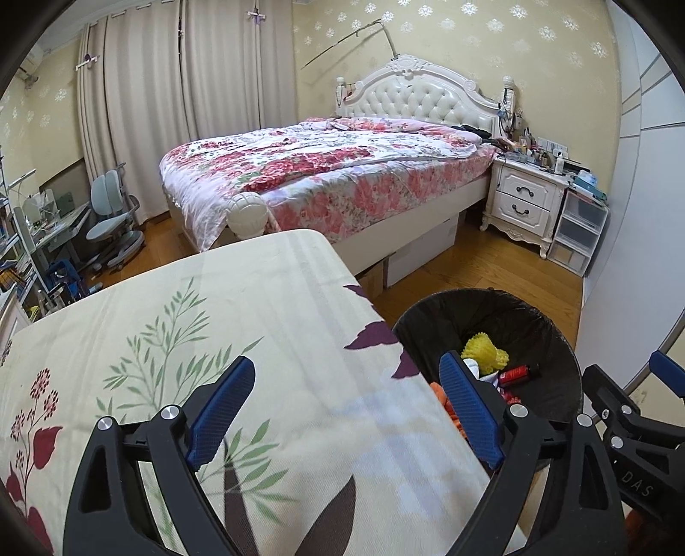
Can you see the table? yes
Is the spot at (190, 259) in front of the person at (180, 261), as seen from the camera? person not found
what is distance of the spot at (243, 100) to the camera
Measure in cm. 218.0 centimetres
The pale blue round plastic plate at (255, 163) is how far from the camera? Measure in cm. no pale blue round plastic plate visible
